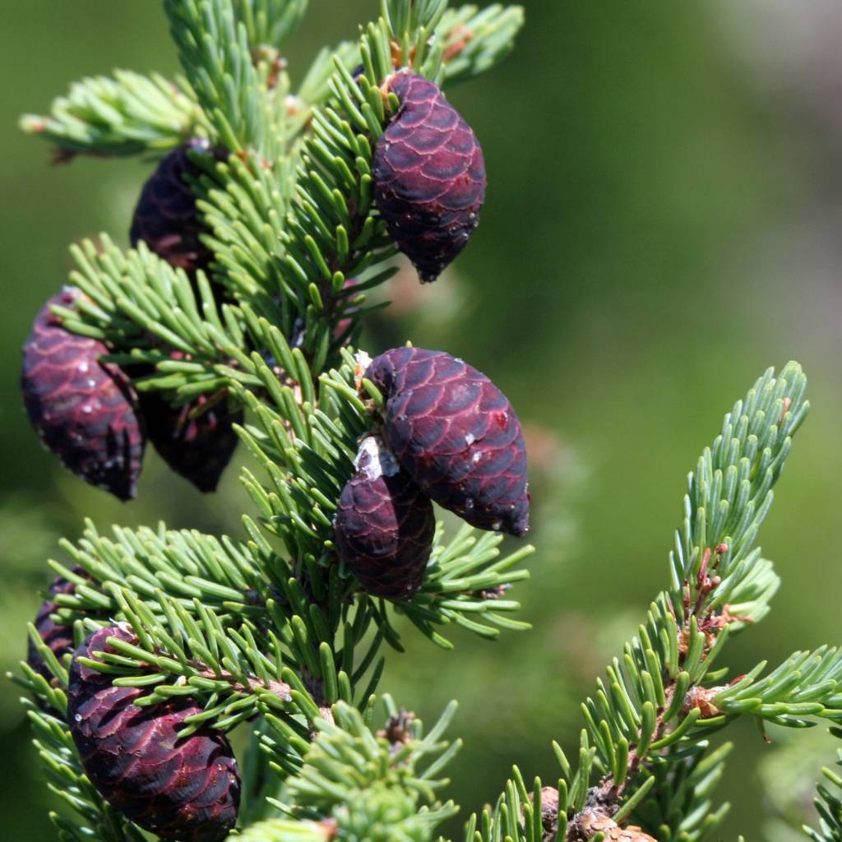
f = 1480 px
> Work out how much farther the spot at pixel (20, 527) lies from the camera than the evergreen sprig located at (119, 115) does.
approx. 2.8 inches
> Distance from the evergreen sprig located at (119, 115) to the dark purple cone located at (427, 176)?
approx. 2.8 inches
> Which one is closer to the lens, the dark purple cone located at (427, 176) or the spot at pixel (81, 130), in this image?
the dark purple cone located at (427, 176)
> Depth to the spot at pixel (701, 549), please.
approx. 6.6 inches
> Tell me how far into the scene the spot at pixel (454, 392) sits, measured from the camera.
approx. 6.2 inches
